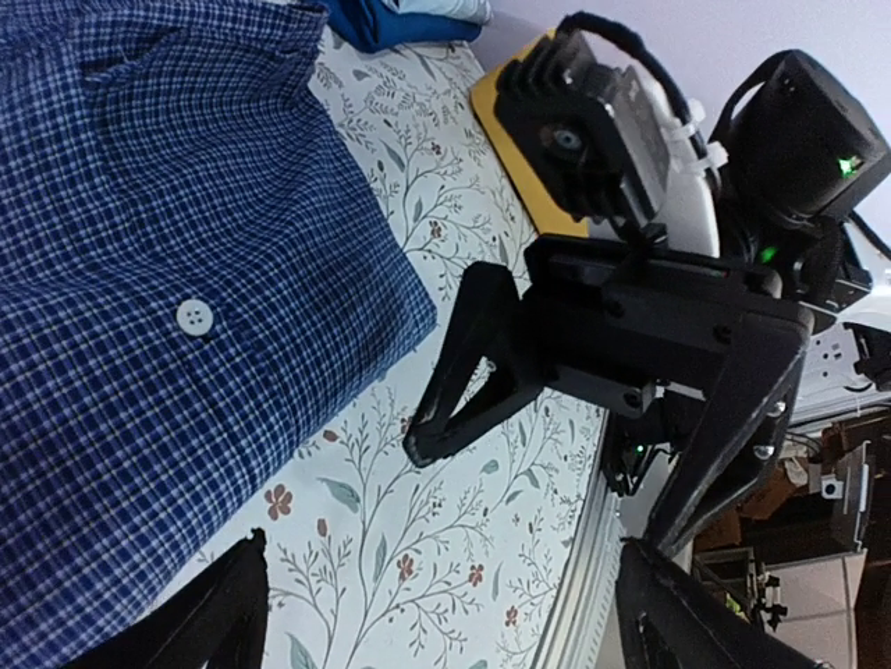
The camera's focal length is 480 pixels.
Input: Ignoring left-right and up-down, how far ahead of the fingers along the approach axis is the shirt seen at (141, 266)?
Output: The approach depth from the fingertips to the shirt seen at (141, 266) is about 0.075 metres.
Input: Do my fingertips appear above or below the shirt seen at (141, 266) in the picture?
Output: In the picture, the fingertips are below the shirt seen at (141, 266).
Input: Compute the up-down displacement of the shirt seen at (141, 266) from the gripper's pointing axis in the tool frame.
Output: Relative to where the jaws point in the wrist view, the shirt seen at (141, 266) is 0.045 metres up.
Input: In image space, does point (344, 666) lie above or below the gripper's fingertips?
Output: Point (344, 666) appears below the gripper's fingertips in the photo.
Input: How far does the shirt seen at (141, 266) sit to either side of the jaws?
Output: The off-center distance of the shirt seen at (141, 266) from the gripper centerline is 0.105 metres to the left.
